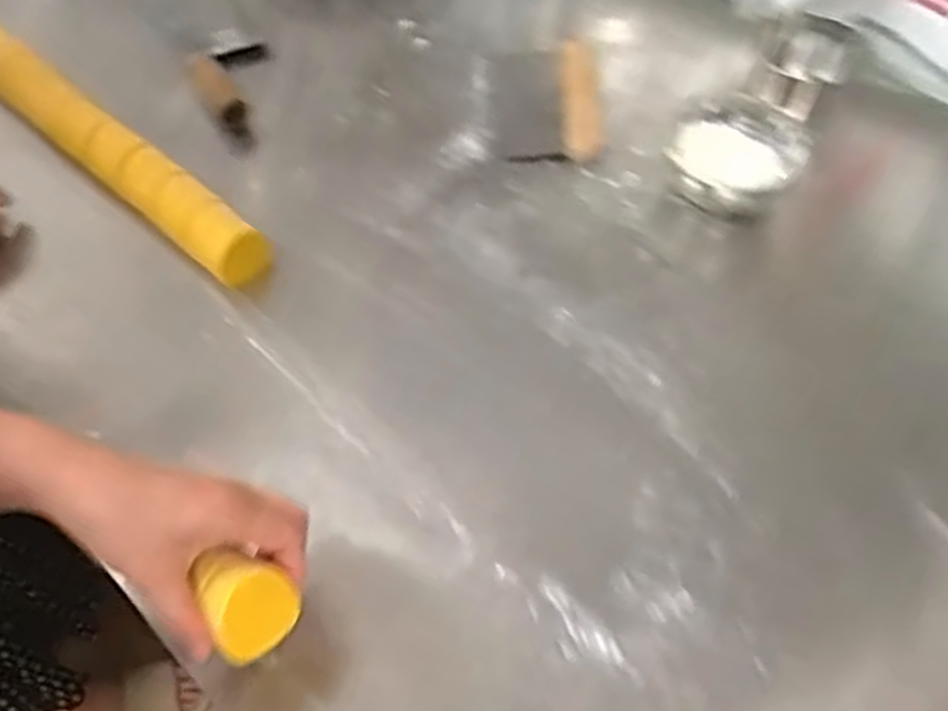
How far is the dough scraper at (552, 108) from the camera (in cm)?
81.2
